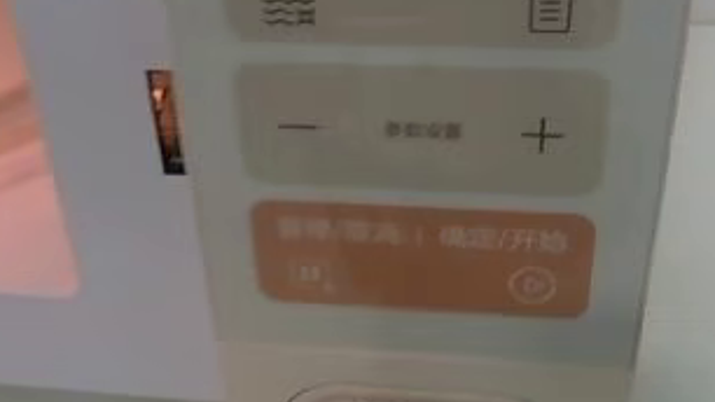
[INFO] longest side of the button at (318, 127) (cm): 5.8
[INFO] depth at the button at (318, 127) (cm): 14.8
